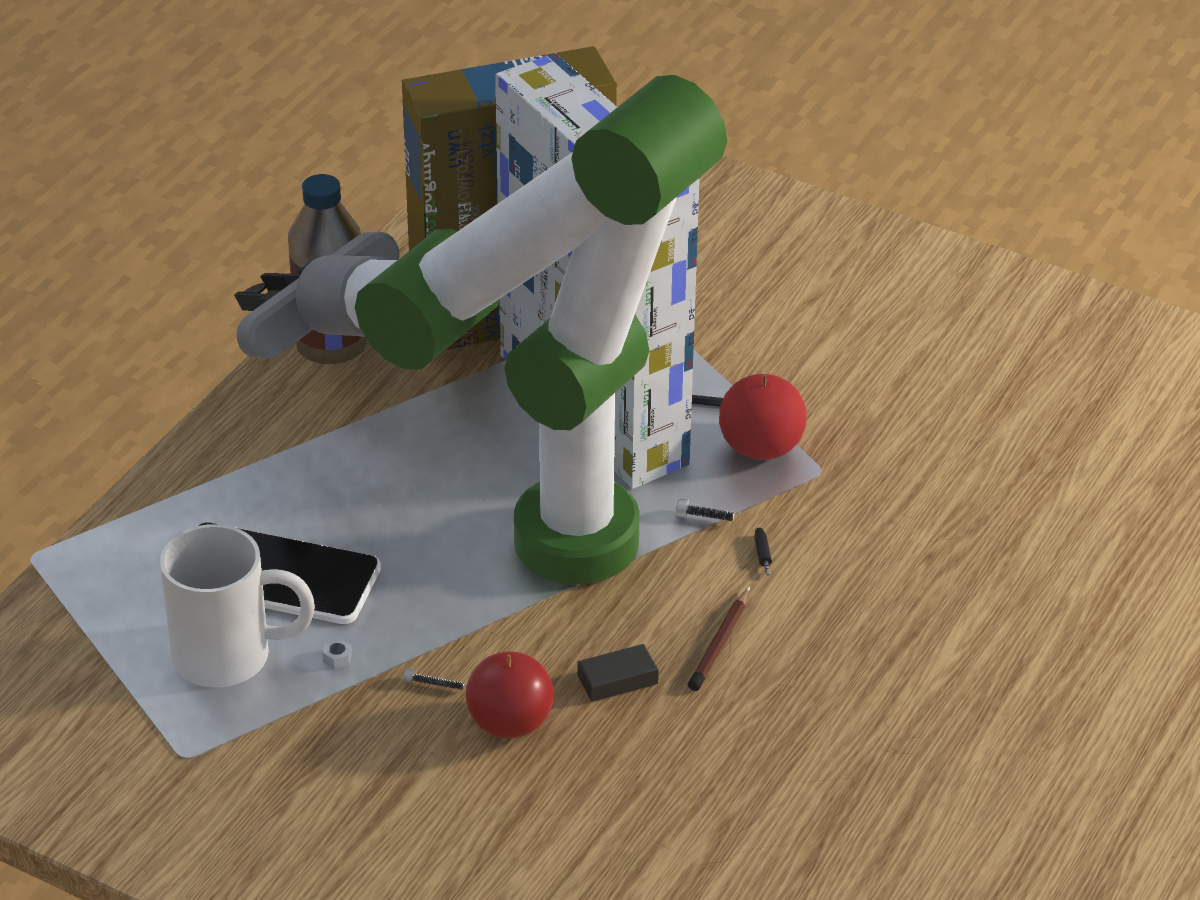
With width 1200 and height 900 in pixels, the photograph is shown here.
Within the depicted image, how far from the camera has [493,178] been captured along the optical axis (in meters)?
2.433

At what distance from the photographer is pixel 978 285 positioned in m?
2.601

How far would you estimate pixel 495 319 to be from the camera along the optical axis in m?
2.526

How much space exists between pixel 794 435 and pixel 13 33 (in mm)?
2226

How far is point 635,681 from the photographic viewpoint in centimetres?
222.8

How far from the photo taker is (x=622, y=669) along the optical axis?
222.8 cm

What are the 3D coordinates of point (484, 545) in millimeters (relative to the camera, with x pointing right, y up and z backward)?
(-88, -73, -2350)

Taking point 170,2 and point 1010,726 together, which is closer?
point 1010,726

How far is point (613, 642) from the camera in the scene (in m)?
2.273

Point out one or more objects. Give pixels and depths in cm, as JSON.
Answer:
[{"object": "plug", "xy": [763, 549], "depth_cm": 233.7}, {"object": "nut", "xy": [337, 648], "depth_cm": 225.8}]

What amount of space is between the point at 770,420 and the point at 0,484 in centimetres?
147.3

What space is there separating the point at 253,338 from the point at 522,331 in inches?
10.27

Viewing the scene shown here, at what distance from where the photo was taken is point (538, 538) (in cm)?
230.4

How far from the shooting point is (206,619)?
7.178 ft

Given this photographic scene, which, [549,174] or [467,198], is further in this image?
[467,198]

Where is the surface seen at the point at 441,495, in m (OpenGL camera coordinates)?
(-0.123, -0.035, -2.392)

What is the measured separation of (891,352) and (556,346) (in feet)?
1.442

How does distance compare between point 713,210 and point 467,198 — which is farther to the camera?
point 713,210
